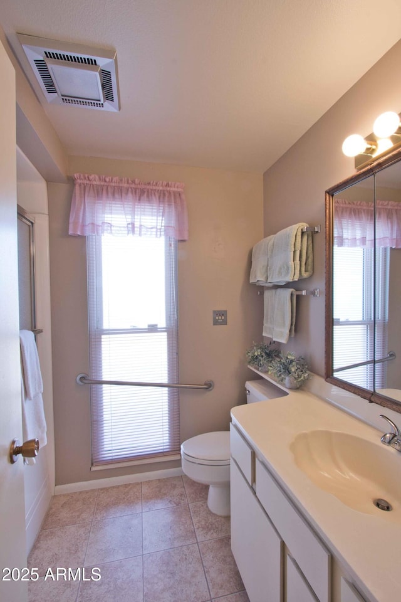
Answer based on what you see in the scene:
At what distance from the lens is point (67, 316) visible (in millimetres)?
1723

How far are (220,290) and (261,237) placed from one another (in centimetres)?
56

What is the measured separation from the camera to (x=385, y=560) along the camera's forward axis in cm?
52

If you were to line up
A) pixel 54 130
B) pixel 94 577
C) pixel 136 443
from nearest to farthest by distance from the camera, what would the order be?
pixel 94 577
pixel 54 130
pixel 136 443

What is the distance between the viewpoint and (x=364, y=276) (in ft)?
3.62

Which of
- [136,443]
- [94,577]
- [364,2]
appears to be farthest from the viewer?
[136,443]

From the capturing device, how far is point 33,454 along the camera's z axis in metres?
0.66

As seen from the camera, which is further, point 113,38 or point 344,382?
point 344,382

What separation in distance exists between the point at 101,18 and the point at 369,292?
4.89ft

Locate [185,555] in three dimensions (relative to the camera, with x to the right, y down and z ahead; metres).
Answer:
(-0.08, 1.38, 1.31)

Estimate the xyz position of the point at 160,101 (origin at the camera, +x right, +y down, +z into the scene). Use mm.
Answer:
(-204, -1022, 1237)

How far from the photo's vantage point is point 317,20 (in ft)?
2.87

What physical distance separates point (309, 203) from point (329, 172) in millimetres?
187

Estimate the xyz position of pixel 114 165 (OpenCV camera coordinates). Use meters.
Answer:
(-0.62, -0.99, 1.75)

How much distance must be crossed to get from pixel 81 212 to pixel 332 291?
166 cm

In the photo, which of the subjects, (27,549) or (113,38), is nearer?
(113,38)

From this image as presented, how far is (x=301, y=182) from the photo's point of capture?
4.96ft

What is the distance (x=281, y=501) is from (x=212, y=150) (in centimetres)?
191

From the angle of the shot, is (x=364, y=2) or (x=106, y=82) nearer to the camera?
(x=364, y=2)

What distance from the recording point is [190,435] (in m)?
1.91

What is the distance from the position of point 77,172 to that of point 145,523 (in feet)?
7.76

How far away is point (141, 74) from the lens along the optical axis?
108 centimetres

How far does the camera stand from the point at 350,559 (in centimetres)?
52
